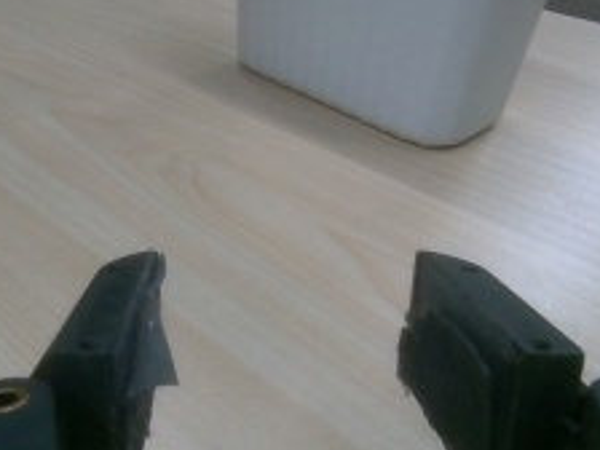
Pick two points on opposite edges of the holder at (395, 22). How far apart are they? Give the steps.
Real size ≈ 14.1 cm
Edge pixels: (239, 41), (529, 41)
Size in pixels = 529 − 239 = 290 px
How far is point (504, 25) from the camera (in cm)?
23.1
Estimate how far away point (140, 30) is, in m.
0.371
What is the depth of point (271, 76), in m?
0.312
